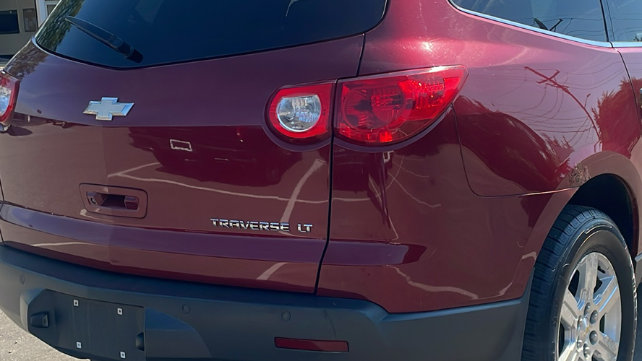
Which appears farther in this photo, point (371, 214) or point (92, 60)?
point (92, 60)

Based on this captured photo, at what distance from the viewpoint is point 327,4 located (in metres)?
2.73

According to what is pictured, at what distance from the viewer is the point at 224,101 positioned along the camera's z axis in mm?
2708

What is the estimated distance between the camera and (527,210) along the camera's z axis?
9.12 feet

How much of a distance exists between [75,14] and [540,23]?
1.58m

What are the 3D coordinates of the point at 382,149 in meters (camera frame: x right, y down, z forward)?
(0.17, -0.08, 2.53)

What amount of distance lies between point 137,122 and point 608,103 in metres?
1.57

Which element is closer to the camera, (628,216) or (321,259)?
(321,259)

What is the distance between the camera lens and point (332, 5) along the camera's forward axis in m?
2.72

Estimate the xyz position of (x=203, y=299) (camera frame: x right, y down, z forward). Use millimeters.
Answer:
(-324, 331, 2691)

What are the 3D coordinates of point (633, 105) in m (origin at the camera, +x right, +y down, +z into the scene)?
(1.14, -0.27, 3.36)

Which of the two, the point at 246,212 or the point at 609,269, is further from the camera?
the point at 609,269

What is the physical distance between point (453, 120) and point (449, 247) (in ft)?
1.15

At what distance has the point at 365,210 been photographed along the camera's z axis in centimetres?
254

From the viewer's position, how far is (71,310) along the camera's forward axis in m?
2.99

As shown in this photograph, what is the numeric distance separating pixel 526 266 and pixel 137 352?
117 centimetres

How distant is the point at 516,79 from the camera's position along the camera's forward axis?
2821mm

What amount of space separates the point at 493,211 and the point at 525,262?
22 cm

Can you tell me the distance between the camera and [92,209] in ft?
9.86

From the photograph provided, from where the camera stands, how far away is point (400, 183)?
2.53 meters

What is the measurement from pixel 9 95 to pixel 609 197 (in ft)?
7.02
